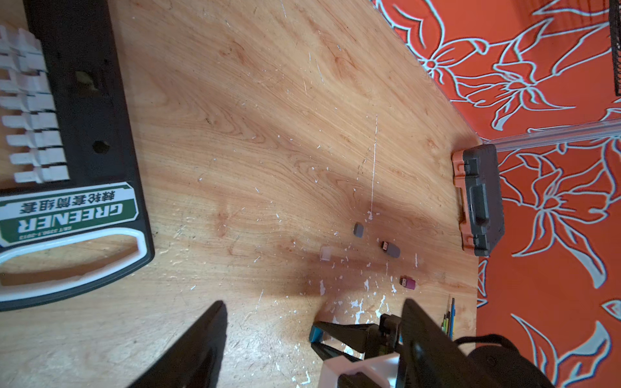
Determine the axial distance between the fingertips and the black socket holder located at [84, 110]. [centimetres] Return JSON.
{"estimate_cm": 10.5}
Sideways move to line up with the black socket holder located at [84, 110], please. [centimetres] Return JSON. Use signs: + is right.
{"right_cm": -16.9}
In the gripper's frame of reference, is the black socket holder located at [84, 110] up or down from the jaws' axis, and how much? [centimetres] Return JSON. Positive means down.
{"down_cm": -6.3}
